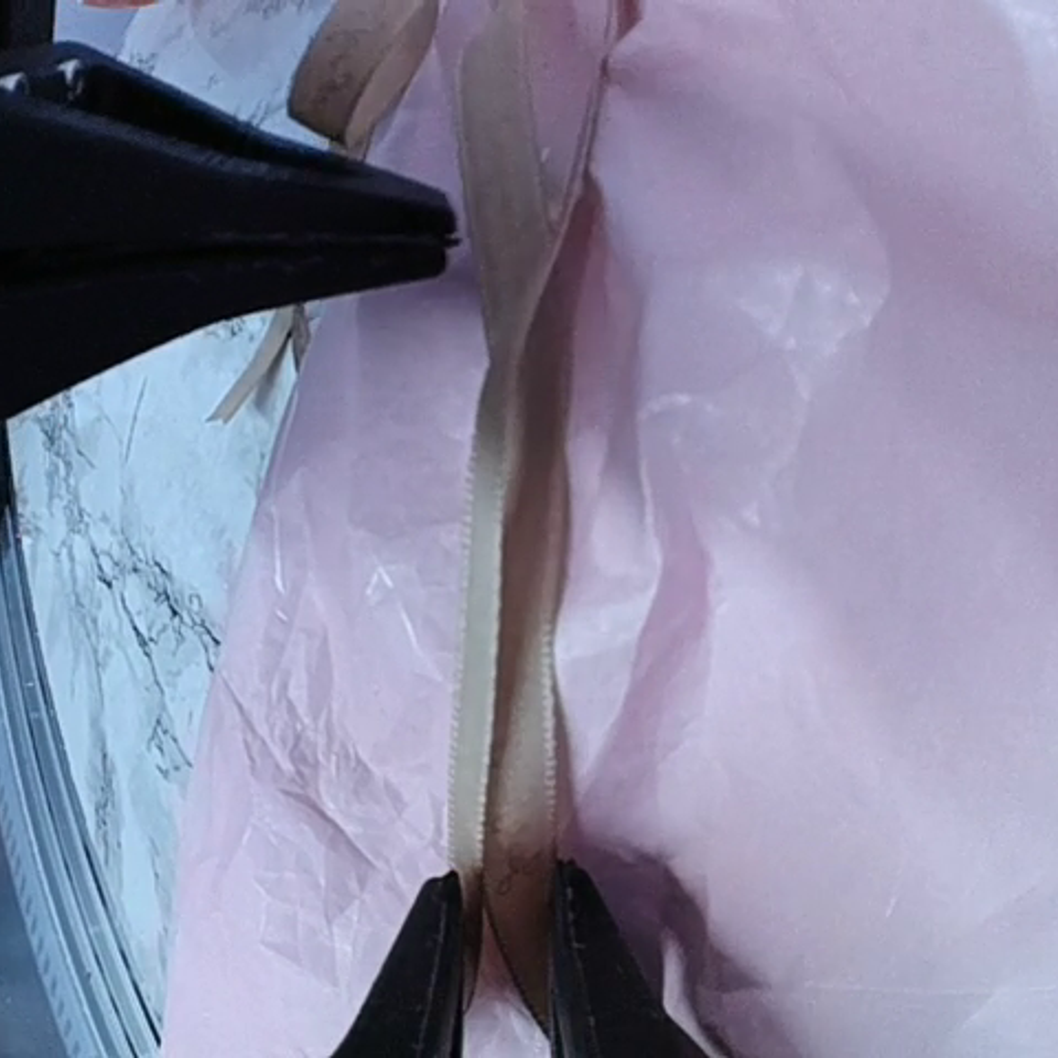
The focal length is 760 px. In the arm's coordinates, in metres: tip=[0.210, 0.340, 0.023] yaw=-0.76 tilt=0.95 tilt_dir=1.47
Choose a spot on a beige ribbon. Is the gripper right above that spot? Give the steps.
Beige ribbon: pixel (512, 552)
Going straight down, the gripper lands at: (505, 909)
Offset right in the picture ≈ 0.010 m
Offset up in the picture ≈ 0.046 m
Picture right, in the arm's axes = (cos(yaw), sin(yaw)) = (cos(-0.76), sin(-0.76)) = (0.725, -0.689)
Picture up, in the arm's axes = (-sin(yaw), cos(yaw)) = (0.689, 0.725)
Move = offset right · picture right + offset up · picture up = 0.010 · (0.725, -0.689) + 0.046 · (0.689, 0.725) = (0.039, 0.026) m
Target = tip + move = (0.210, 0.340) + (0.039, 0.026) = (0.249, 0.366) m
Length of the move = √(0.039² + 0.026²) = 0.047 m
Lined up (within 0.02 m)? 0.047 ≥ 0.02, so no
